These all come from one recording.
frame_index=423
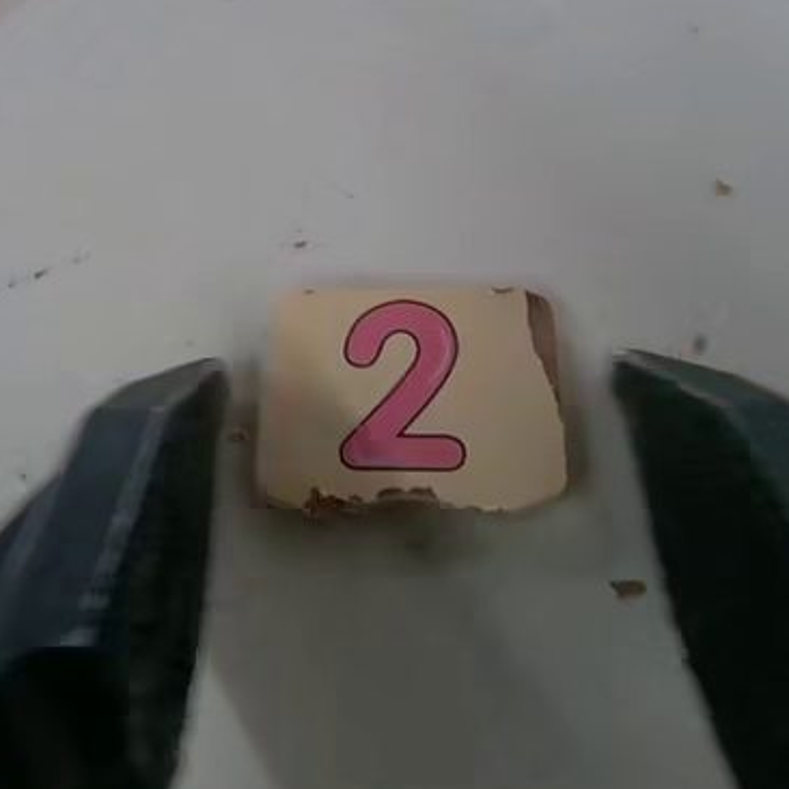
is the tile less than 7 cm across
yes
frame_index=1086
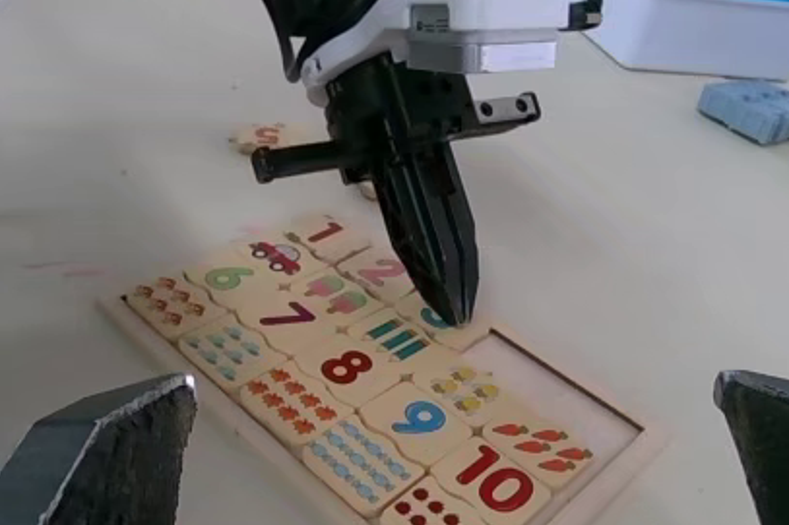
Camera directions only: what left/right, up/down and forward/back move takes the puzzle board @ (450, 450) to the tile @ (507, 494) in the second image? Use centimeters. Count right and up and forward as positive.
[1.8, -1.4, -1.2]
